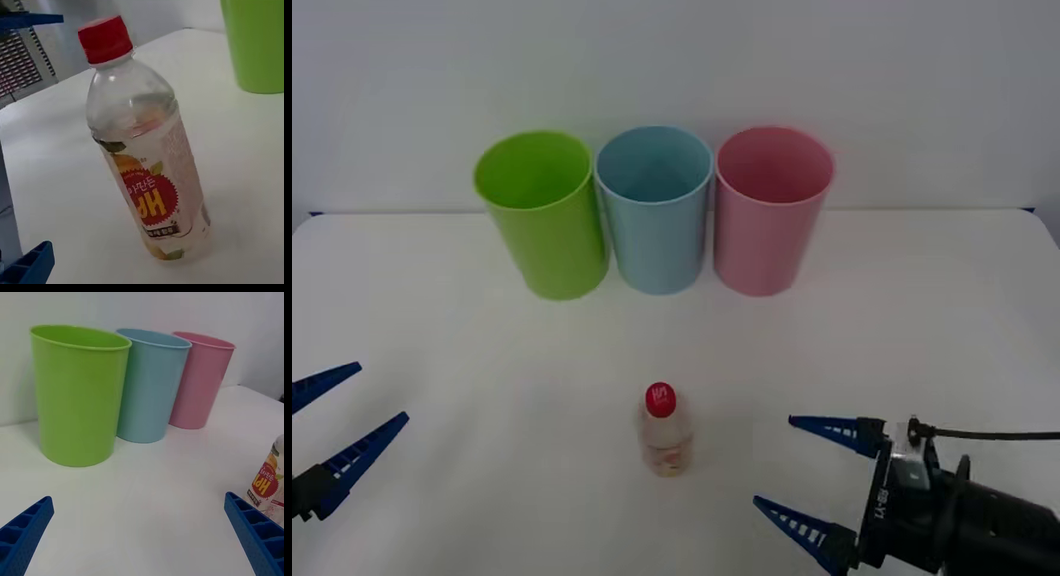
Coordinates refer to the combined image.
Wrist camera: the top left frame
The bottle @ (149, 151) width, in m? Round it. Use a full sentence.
To fit around the bottle @ (149, 151), the fingers should spread 0.06 m.
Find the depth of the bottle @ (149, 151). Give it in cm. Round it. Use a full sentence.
The camera sees the bottle @ (149, 151) at a depth of 22 cm.
